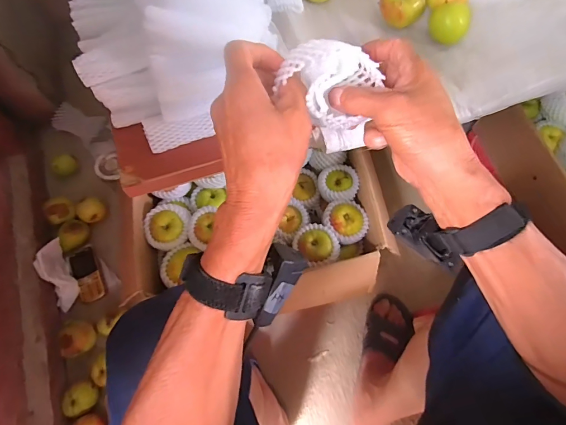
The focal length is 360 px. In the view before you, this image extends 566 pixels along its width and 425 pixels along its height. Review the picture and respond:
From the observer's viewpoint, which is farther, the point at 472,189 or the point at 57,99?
the point at 57,99

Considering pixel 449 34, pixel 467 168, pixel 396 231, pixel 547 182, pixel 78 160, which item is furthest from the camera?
pixel 78 160

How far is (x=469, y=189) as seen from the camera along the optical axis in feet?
0.863

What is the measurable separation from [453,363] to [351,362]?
0.354 meters

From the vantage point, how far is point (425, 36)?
0.534 metres

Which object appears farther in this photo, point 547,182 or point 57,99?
point 57,99

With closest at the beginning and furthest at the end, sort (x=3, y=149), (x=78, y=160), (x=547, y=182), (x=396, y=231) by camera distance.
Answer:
1. (x=396, y=231)
2. (x=547, y=182)
3. (x=3, y=149)
4. (x=78, y=160)

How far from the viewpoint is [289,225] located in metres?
0.670

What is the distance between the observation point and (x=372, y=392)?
0.646 m

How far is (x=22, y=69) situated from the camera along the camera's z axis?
31.67 inches

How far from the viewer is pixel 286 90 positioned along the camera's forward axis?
0.948 ft

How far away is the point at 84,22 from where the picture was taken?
1.640 feet

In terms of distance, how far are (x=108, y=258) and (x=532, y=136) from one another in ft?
3.107

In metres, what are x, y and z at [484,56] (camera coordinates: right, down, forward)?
(0.306, -0.236, 0.510)

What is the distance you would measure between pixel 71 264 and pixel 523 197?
0.999 metres

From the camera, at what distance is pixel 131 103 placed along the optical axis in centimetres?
47.7

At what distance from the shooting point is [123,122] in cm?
48.6

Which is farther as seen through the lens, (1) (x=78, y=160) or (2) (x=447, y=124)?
(1) (x=78, y=160)

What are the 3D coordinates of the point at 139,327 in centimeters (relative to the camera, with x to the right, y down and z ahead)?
(-13.8, 11.0, 36.7)

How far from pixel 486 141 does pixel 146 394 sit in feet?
2.743

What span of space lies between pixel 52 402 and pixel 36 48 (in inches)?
29.83

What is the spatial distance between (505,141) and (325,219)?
0.458 metres

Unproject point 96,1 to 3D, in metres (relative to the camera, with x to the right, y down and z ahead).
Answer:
(-0.267, -0.305, 0.509)
